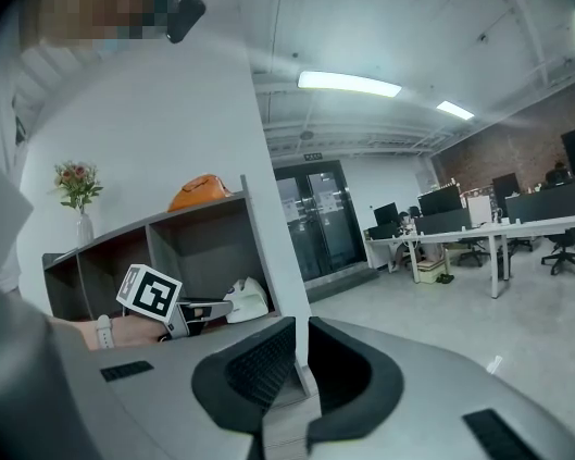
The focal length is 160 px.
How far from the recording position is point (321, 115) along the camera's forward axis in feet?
7.164

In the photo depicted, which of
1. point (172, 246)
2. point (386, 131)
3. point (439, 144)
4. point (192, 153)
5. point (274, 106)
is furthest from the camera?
point (439, 144)

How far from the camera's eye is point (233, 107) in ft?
1.784

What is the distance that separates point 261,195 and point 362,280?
10.153 ft

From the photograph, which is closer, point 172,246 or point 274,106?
point 172,246

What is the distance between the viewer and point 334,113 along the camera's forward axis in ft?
7.104

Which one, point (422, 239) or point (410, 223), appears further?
point (410, 223)

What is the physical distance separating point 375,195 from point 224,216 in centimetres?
390.2

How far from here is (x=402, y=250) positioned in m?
2.917

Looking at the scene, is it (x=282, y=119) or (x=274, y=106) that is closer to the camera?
(x=274, y=106)

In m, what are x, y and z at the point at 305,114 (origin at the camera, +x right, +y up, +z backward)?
(0.235, 1.654, -2.086)

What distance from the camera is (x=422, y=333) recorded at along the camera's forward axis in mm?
1076

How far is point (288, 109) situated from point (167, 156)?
1.993 m

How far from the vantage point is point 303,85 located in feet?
4.212

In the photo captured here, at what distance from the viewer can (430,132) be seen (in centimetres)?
280.5

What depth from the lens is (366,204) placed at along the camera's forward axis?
138.16 inches

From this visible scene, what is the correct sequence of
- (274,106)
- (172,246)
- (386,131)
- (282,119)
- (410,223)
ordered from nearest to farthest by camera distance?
(172,246) → (274,106) → (282,119) → (410,223) → (386,131)

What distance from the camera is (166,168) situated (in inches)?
19.31

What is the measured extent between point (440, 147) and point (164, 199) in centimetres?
622.6

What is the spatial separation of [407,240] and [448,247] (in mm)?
1528

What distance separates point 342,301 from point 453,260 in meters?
2.440

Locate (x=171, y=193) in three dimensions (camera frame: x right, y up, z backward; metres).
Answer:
(-0.383, 0.123, -0.484)

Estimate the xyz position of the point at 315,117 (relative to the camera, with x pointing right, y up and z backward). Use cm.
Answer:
(39.8, 170.8, -221.5)
